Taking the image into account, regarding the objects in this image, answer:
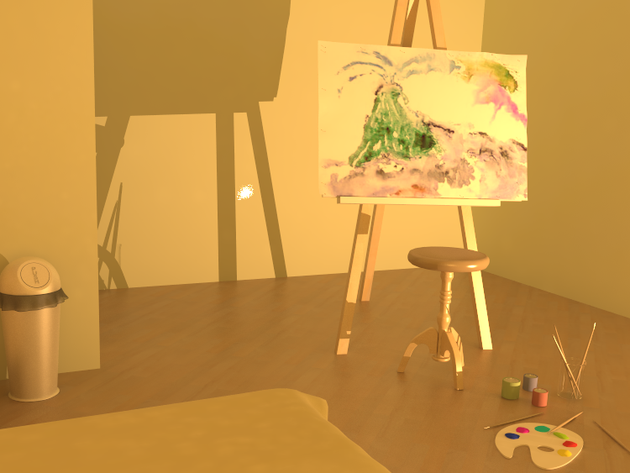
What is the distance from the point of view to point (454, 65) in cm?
360

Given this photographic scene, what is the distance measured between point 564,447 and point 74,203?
2.10 metres

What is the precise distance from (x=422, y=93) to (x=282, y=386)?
154cm

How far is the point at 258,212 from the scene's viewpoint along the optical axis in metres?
4.94

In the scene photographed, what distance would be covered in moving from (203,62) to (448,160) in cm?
182

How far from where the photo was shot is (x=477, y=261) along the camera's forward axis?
303 cm

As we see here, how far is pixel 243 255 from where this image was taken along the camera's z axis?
494 cm

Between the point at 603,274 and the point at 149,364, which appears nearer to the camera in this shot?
the point at 149,364

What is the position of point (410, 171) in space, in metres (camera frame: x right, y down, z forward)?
(0.45, -0.31, 3.52)

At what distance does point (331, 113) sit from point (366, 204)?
1.49 ft

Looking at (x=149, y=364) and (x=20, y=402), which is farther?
(x=149, y=364)

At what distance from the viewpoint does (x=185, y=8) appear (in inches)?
178

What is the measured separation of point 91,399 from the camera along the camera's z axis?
113 inches

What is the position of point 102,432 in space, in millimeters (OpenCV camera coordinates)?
(-454, 420, 1611)

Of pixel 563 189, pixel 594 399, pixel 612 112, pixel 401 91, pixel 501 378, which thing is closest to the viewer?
pixel 594 399

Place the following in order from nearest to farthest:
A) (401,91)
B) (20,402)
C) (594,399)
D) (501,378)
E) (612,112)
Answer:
(20,402), (594,399), (501,378), (401,91), (612,112)

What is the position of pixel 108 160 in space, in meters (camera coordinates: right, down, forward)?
(-1.21, -0.44, 4.47)

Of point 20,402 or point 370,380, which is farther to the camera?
point 370,380

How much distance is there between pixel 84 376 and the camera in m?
3.11

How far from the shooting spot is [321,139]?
3448 mm

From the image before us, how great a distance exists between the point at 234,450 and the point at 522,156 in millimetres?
2559

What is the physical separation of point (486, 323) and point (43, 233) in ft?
6.81

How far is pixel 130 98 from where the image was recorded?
447 centimetres
